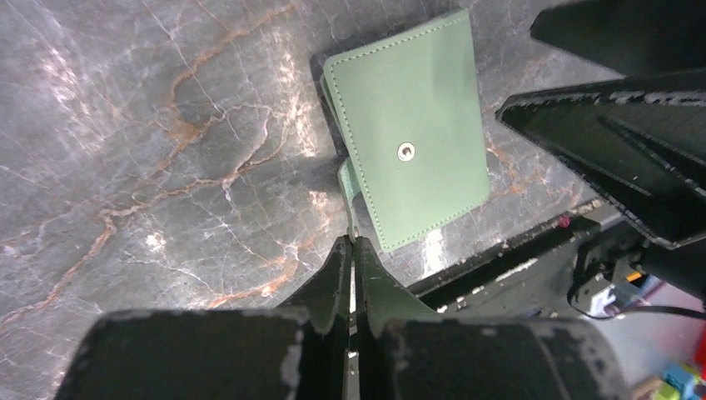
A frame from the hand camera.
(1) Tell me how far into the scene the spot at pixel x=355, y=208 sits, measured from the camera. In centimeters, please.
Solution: about 19.6 centimeters
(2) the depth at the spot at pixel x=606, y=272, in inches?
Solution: about 13.1 inches
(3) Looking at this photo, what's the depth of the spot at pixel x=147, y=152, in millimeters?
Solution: about 143 millimeters
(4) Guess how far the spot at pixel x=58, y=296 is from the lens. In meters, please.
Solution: about 0.150 meters
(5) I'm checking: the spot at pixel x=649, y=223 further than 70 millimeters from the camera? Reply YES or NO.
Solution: YES
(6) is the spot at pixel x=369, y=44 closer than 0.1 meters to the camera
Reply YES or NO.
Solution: NO
